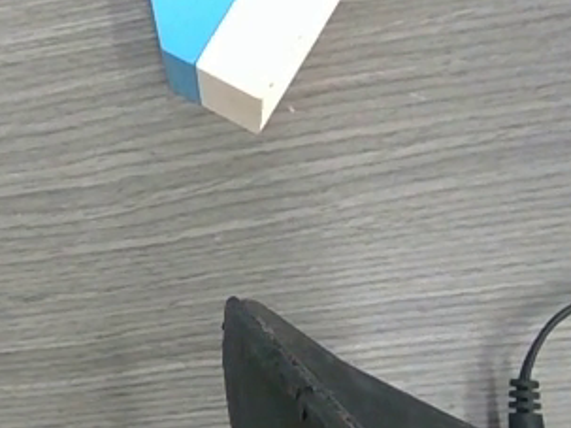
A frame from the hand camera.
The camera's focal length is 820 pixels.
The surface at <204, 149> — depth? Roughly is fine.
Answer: approximately 24 centimetres
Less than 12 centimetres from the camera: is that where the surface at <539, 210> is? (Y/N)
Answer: N
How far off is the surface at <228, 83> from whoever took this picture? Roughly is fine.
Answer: approximately 21 centimetres
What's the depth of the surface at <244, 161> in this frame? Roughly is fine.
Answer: approximately 24 centimetres
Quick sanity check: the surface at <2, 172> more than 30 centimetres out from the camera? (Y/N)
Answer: N
